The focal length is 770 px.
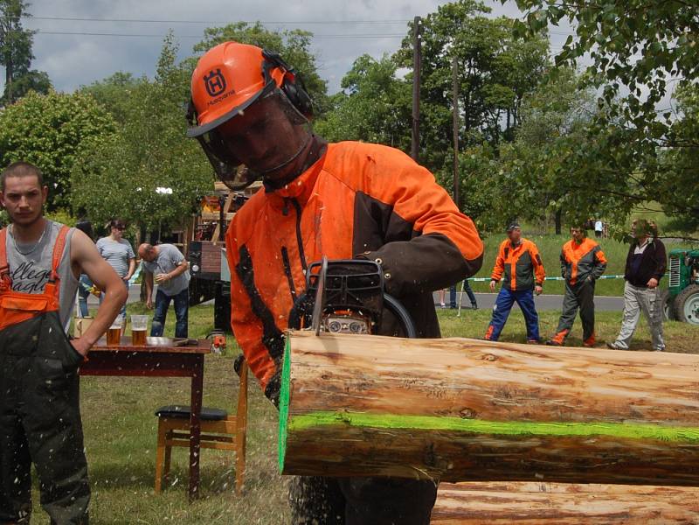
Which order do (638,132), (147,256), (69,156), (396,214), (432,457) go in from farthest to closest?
(69,156)
(147,256)
(638,132)
(396,214)
(432,457)

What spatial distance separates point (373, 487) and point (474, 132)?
132 feet

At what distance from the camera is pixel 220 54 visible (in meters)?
2.61

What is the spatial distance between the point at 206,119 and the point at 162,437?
330 cm

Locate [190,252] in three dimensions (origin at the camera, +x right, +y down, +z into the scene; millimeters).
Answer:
(-2630, -167, 12844)

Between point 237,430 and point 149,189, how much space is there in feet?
72.3

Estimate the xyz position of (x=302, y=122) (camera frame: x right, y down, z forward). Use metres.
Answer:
(-0.16, -0.48, 2.68)

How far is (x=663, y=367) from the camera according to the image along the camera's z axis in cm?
207

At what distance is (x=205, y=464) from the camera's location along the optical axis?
6.00 meters

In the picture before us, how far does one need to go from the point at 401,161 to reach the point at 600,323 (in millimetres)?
12412

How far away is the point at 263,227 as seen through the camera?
2.74 meters

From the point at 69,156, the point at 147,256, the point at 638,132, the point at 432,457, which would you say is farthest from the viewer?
the point at 69,156

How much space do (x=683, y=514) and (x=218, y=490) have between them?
2983mm

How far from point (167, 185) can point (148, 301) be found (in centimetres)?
1441

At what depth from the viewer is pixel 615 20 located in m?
5.89

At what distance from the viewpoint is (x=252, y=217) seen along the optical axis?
2.82 metres

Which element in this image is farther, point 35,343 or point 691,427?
point 35,343

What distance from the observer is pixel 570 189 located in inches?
310

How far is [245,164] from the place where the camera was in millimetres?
2727

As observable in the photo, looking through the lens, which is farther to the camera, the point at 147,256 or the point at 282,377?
the point at 147,256

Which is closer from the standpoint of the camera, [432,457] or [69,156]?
[432,457]

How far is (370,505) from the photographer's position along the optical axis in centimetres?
236

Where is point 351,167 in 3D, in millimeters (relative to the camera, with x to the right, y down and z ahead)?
(7, -319, 2605)
